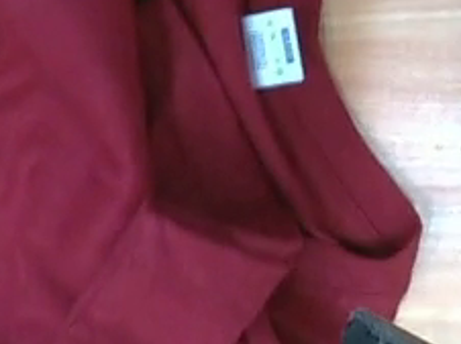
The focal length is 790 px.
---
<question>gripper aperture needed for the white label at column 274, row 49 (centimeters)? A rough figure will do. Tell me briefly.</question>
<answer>I'd put it at 2 cm.</answer>
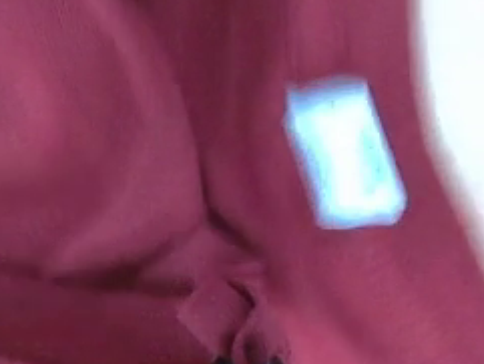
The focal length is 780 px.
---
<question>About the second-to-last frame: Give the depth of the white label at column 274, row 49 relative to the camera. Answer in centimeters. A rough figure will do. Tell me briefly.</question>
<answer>I'd say 28 cm.</answer>
